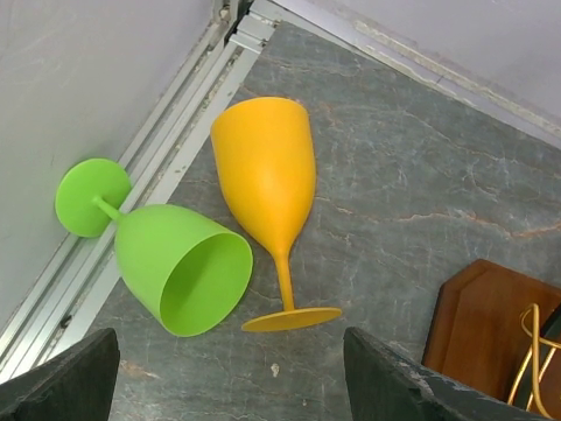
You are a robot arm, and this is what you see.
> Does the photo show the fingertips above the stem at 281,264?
No.
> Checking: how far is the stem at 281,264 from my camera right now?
~34.9 centimeters.
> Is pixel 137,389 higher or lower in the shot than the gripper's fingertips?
Lower.
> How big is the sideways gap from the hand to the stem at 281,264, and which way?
Right 3.9 centimeters.
